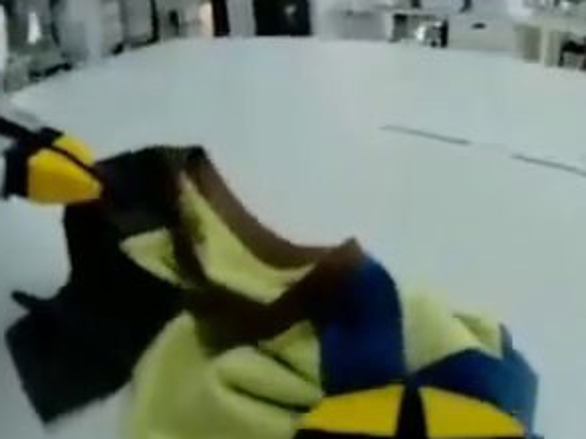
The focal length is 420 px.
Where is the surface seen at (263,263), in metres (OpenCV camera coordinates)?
(-0.016, 0.023, 0.220)

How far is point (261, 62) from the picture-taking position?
3.218ft

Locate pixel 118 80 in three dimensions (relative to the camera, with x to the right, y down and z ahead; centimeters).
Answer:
(-52.1, -37.5, 108.0)

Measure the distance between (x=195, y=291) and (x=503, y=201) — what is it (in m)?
0.276

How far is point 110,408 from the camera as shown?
0.213 meters

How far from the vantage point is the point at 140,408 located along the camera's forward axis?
0.188 metres

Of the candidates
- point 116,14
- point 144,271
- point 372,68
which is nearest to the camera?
point 144,271

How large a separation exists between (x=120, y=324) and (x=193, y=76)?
80.7cm

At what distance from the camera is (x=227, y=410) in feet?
0.531

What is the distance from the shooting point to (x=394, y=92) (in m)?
0.653

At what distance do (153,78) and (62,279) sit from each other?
0.799m

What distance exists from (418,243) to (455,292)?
0.199 feet

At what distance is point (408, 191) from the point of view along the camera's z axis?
14.81 inches

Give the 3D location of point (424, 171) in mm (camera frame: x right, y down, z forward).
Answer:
(133, -49, 409)

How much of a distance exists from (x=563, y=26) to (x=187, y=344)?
8.137ft

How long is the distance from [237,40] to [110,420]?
1.397 meters

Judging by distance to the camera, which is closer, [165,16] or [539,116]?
[539,116]

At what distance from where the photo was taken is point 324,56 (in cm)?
96.3

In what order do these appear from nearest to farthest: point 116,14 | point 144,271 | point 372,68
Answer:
1. point 144,271
2. point 372,68
3. point 116,14

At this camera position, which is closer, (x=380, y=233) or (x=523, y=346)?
(x=523, y=346)

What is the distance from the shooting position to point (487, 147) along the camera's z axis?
0.441 meters

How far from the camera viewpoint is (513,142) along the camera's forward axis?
1.475 feet

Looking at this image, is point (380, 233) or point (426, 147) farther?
point (426, 147)
